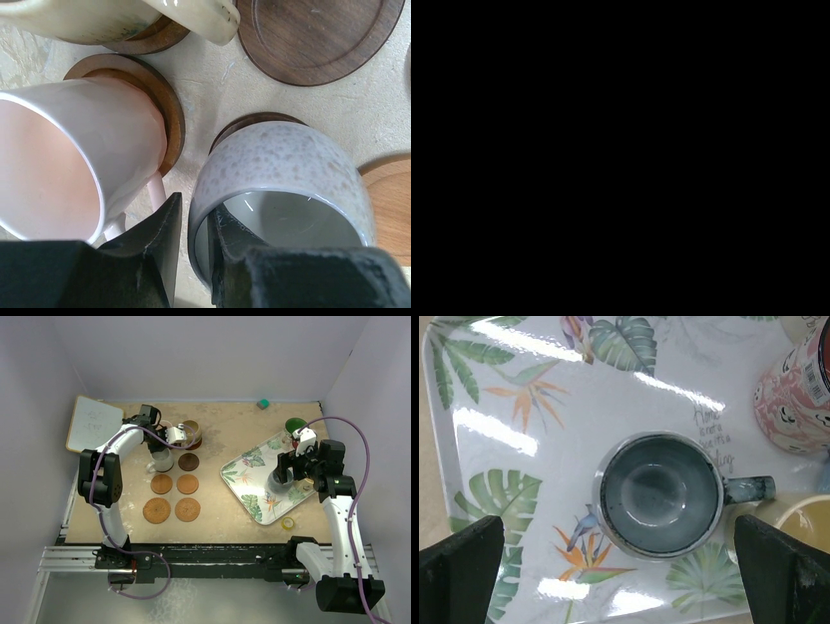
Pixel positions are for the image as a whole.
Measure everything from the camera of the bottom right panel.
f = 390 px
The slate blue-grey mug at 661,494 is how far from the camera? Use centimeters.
33.2 cm
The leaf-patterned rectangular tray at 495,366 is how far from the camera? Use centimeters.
35.0 cm
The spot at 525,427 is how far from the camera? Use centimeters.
34.5 cm
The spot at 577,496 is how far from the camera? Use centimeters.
34.0 cm
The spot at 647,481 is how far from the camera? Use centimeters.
33.2 cm
